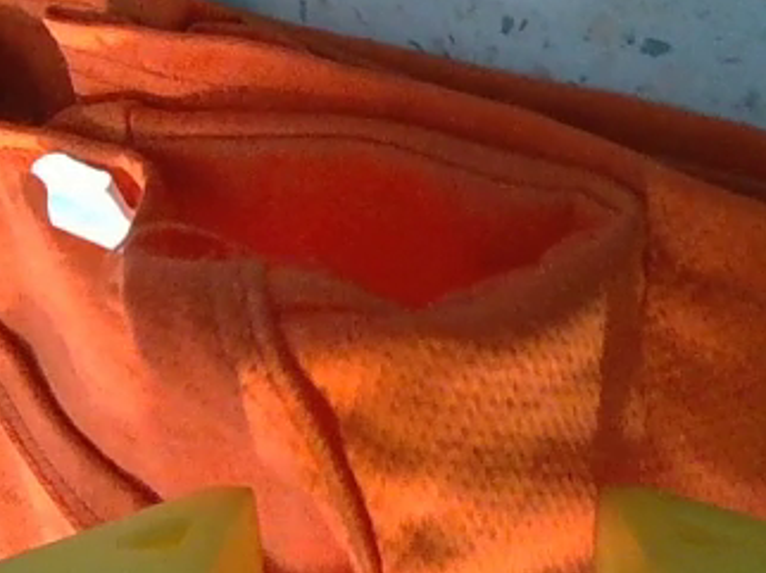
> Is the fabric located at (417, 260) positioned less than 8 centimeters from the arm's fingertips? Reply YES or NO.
YES
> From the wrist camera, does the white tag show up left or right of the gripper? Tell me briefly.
Going by the photo, left.
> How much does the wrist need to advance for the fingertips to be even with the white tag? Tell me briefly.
6.9 centimeters from the fingertips.
